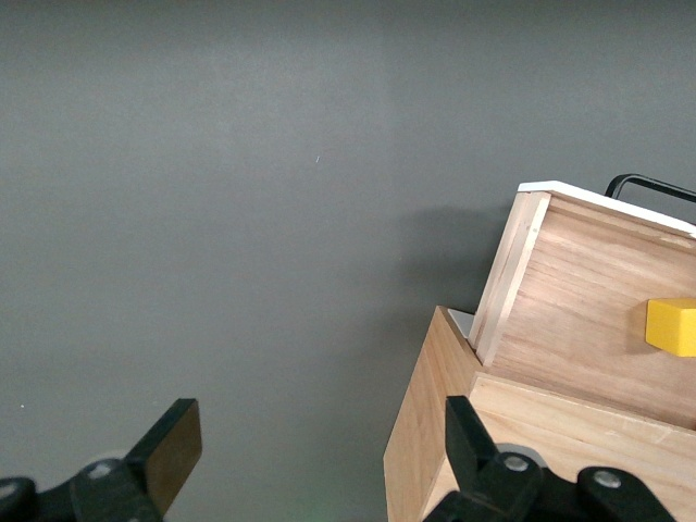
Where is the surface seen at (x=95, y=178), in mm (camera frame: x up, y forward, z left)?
(116, 557, 341)

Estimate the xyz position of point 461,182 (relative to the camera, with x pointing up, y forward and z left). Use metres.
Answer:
(0.109, 0.548, -0.143)

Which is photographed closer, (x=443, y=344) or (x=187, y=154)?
(x=443, y=344)

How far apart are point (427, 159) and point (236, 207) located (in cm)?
25.9

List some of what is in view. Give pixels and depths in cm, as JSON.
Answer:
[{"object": "block", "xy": [672, 326], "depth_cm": 41.6}, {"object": "cabinet", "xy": [431, 435], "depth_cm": 45.5}]

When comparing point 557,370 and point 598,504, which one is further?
point 557,370

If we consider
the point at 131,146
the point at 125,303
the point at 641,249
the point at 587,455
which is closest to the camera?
the point at 587,455

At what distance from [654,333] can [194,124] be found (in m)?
0.589

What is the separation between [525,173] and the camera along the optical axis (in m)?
0.544

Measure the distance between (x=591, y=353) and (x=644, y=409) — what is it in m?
0.092

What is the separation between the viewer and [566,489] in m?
0.102

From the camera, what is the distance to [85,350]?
2.025ft

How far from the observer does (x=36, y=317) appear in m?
0.606

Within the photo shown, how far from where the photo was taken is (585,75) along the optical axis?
51.4cm

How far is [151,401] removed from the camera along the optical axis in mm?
636

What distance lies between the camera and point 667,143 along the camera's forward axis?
0.531 m

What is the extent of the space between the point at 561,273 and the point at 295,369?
37.8 centimetres

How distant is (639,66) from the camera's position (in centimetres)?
51.1
